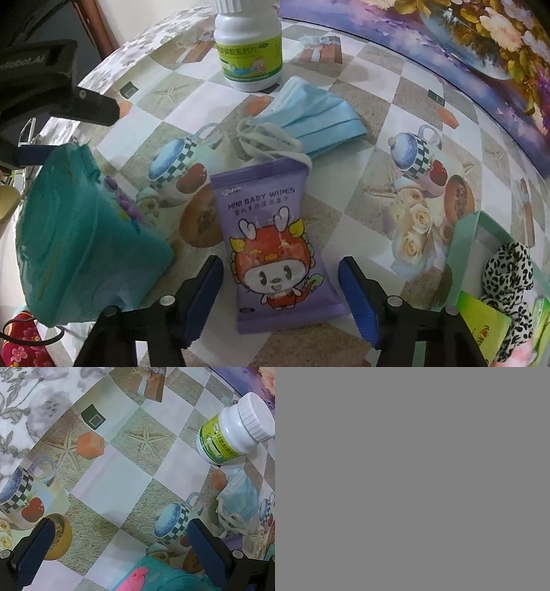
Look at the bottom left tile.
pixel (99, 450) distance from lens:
169 millimetres
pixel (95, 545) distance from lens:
154 millimetres
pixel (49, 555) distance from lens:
136 millimetres
